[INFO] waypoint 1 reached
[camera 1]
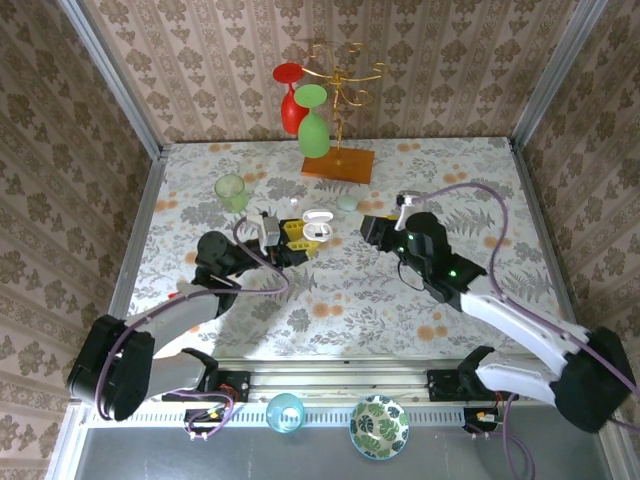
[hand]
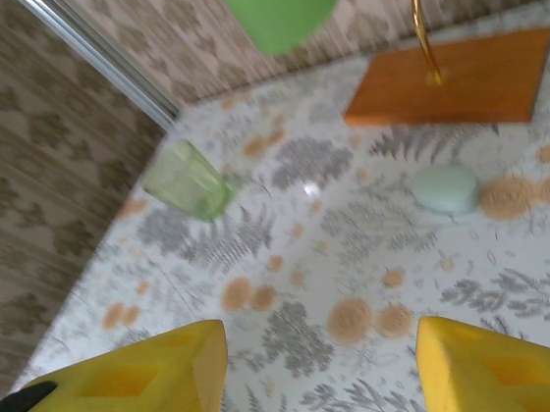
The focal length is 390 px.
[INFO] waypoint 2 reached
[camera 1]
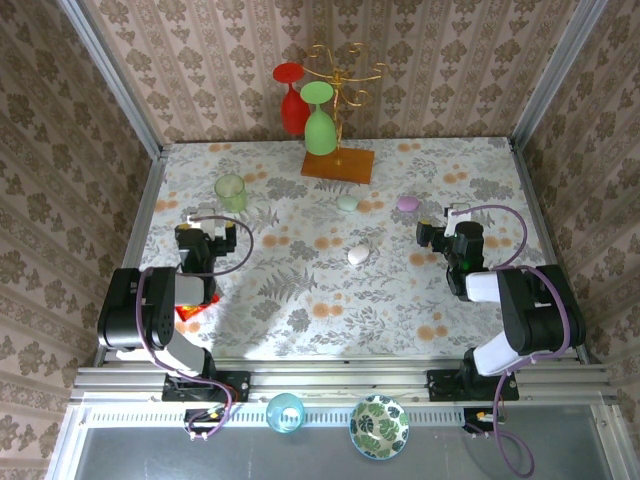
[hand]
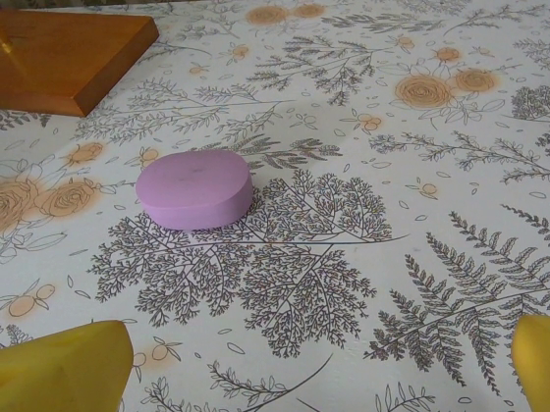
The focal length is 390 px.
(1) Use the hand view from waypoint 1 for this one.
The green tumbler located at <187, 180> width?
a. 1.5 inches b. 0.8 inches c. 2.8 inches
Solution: c.
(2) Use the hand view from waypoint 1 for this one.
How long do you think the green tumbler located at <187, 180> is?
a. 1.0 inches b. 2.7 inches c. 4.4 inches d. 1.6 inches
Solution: c.
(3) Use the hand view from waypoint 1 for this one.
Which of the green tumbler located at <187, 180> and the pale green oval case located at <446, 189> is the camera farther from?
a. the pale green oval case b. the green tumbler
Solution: b.
